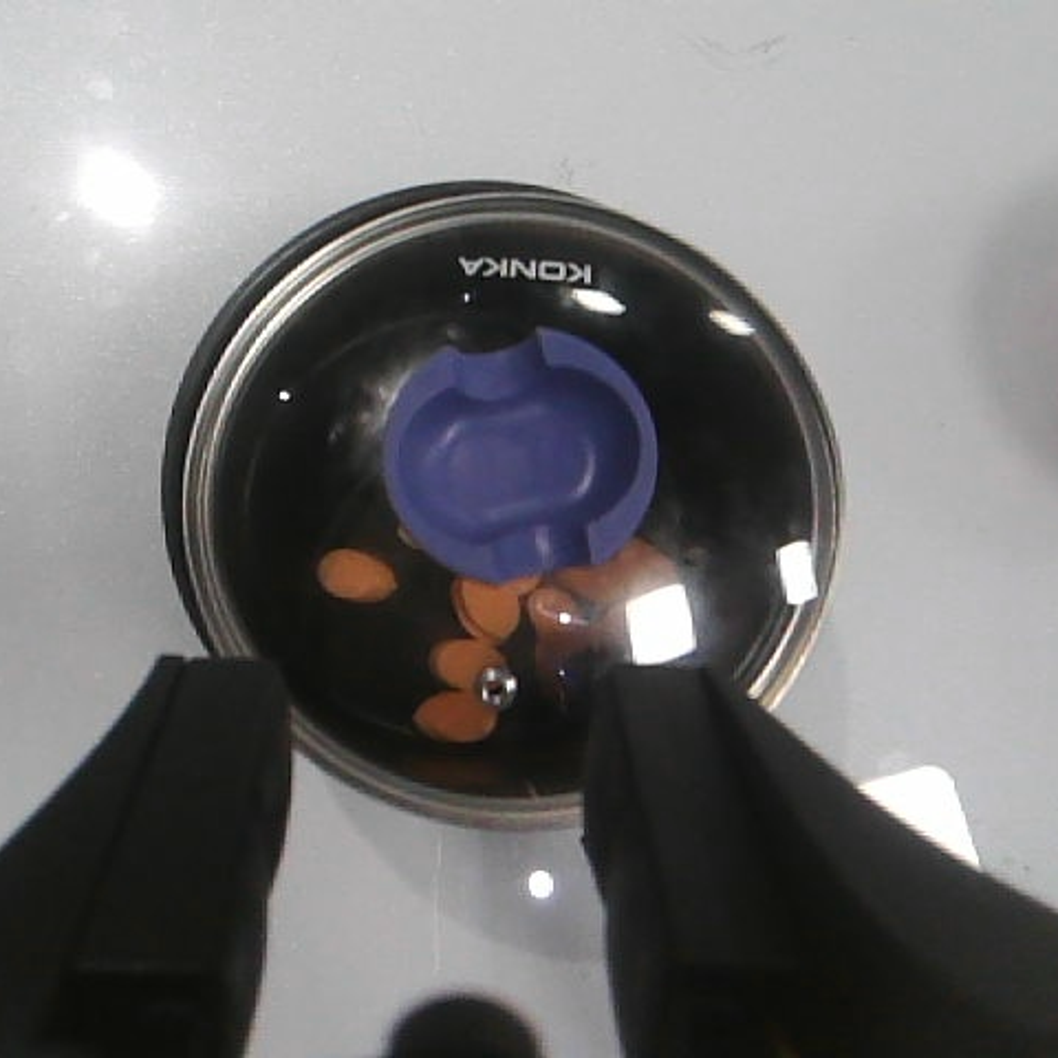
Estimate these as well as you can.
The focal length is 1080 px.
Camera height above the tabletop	372 mm
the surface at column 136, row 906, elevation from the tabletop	287 mm
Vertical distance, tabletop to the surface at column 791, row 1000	289 mm
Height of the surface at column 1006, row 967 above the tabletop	302 mm
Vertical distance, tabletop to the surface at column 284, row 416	82 mm
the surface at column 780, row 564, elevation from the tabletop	88 mm
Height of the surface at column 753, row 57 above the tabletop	0 mm
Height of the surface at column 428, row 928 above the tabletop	0 mm
